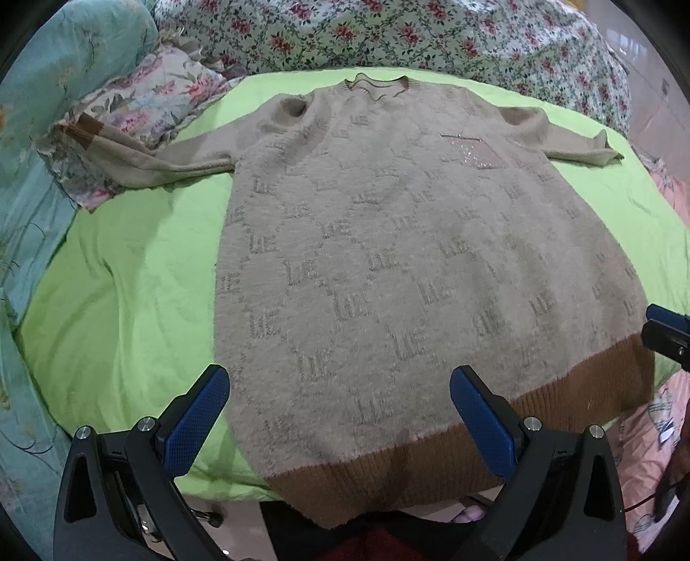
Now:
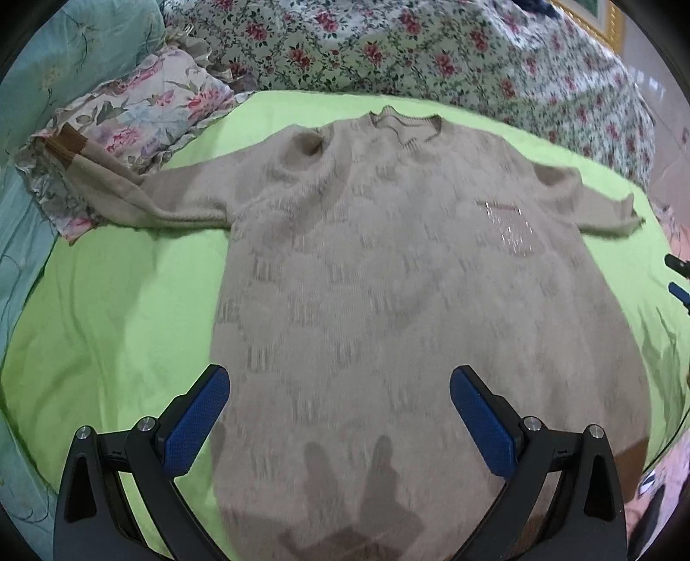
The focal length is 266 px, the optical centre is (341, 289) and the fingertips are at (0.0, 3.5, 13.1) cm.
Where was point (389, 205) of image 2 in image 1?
[363, 141]
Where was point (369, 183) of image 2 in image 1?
[346, 128]
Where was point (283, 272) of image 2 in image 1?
[278, 188]
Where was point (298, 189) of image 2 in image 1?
[287, 135]
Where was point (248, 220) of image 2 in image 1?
[248, 158]
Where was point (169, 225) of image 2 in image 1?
[183, 176]
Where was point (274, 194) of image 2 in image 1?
[268, 140]
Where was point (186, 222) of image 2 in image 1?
[197, 171]
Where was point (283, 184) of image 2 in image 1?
[275, 135]
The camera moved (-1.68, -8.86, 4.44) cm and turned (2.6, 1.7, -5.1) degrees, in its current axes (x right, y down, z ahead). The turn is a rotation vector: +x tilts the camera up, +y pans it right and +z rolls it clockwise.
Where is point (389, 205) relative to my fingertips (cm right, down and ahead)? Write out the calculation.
In image 1: (363, 141)
Lens distortion: too large to triangulate
Estimated depth: about 28.3 cm
Right of the camera: about 5.4 cm
Down from the camera: about -9.4 cm
From the fingertips = (right, down, depth) - fingertips = (5.4, -9.4, 28.3) - (0.0, 3.5, 13.1) = (5.4, -12.9, 15.2) cm
Would the fingertips close on that exact spot? no
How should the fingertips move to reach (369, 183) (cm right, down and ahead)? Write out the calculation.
In image 1: (346, 128)
Lens distortion: too large to triangulate
Estimated depth: about 30.2 cm
Right of the camera: about 3.4 cm
Down from the camera: about -12.7 cm
From the fingertips = (right, down, depth) - fingertips = (3.4, -12.7, 30.2) - (0.0, 3.5, 13.1) = (3.4, -16.2, 17.1) cm
Would the fingertips close on that exact spot? no
